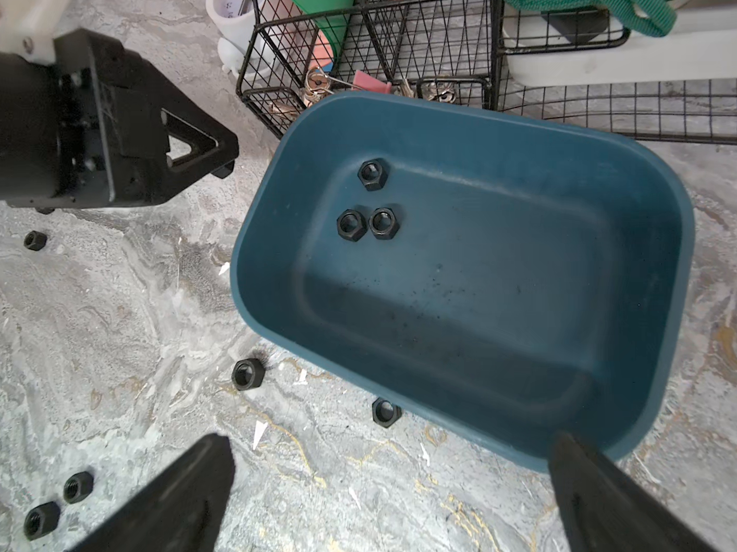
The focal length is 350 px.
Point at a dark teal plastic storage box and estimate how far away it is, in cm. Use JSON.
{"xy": [508, 297], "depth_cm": 24.3}
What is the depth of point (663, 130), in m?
0.246
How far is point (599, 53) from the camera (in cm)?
22.3
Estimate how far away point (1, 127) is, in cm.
12.5
